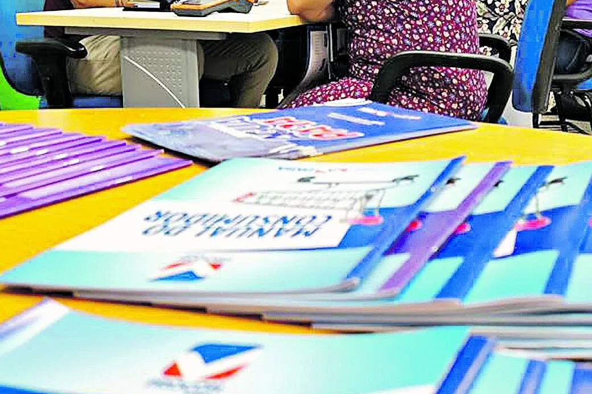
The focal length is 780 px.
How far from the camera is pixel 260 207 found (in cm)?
56

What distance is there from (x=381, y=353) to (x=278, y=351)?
0.05m

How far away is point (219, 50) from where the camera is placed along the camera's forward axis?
101 inches

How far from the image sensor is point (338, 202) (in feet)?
1.80

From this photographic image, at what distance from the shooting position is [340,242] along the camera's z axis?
467 mm

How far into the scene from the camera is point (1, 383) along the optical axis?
1.13ft

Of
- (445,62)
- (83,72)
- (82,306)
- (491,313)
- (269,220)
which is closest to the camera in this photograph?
(491,313)

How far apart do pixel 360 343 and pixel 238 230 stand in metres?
0.18

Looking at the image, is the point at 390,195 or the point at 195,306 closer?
the point at 195,306

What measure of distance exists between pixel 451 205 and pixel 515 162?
185 mm

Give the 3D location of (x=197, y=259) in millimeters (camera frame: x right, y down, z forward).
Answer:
(-56, 36, 471)

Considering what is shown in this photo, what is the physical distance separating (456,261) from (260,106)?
2.45 metres

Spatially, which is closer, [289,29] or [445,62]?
[445,62]

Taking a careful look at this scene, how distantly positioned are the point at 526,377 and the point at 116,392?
0.54ft

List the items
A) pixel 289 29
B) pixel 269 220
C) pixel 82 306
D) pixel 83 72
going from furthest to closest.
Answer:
pixel 289 29
pixel 83 72
pixel 269 220
pixel 82 306

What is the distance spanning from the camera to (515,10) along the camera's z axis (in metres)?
2.51

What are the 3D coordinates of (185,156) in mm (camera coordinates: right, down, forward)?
(-102, -39, 764)

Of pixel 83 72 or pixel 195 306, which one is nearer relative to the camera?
pixel 195 306

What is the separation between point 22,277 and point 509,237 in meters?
0.28

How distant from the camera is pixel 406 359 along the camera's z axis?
12.9 inches

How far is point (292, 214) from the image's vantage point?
0.54 metres

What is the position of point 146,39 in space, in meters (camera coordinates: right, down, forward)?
(-0.39, -0.42, 2.13)

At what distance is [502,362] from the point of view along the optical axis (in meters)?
0.32
